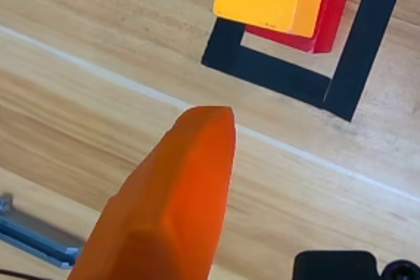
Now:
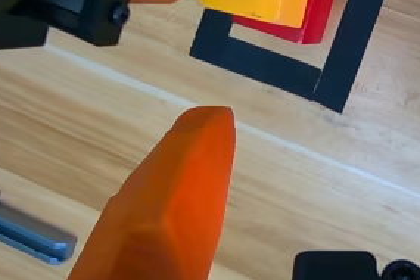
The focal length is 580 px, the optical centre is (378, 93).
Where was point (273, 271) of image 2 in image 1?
[281, 277]
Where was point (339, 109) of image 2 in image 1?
[348, 118]
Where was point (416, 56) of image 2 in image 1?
out of view
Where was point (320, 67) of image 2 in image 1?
[330, 75]
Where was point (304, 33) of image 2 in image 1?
[315, 42]
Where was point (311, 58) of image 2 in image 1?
[321, 67]
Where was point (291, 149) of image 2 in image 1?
[300, 157]
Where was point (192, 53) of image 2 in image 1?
[204, 62]
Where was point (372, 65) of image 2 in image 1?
[380, 74]
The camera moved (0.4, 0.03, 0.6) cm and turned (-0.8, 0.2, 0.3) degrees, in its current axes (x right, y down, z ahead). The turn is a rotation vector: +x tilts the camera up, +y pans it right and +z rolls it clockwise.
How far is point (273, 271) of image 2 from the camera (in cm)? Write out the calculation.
Same point in image 1: (281, 277)
Lens distortion: small
With the camera's turn undone = (281, 277) rotated by (0.8, -0.2, -0.3) degrees = (280, 269)
Disparity in x = 280 - 273 = 7 px, too small to triangulate
Estimated depth ~ 35.9 cm
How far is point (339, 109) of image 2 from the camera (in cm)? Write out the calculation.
Same point in image 1: (348, 118)
Lens distortion: small
With the camera's turn undone = (348, 118) rotated by (0.8, -0.2, -0.3) degrees = (346, 110)
Disparity in x = 346 - 339 = 7 px, too small to triangulate
Estimated depth ~ 34.3 cm
